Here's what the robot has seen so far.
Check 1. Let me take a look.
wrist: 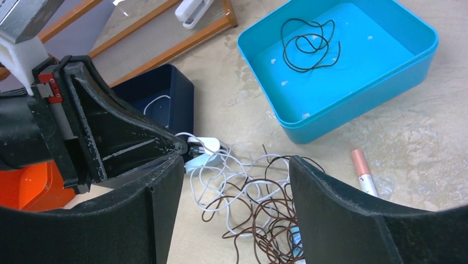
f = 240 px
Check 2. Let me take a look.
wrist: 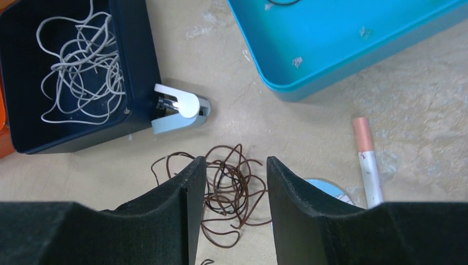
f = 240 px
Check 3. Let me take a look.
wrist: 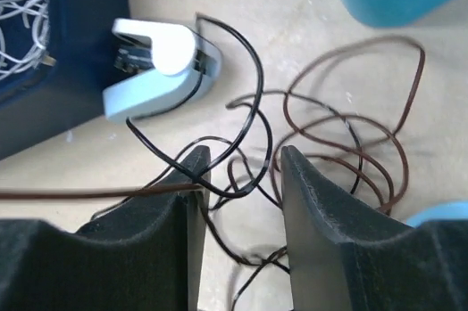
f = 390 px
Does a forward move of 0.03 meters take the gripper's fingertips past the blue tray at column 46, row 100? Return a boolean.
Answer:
false
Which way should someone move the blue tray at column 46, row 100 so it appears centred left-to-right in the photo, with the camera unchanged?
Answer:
right
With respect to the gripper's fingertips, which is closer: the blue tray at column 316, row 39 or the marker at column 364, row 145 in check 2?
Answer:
marker
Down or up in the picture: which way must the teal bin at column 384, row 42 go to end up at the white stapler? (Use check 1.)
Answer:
down
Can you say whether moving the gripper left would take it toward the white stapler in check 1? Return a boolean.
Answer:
true
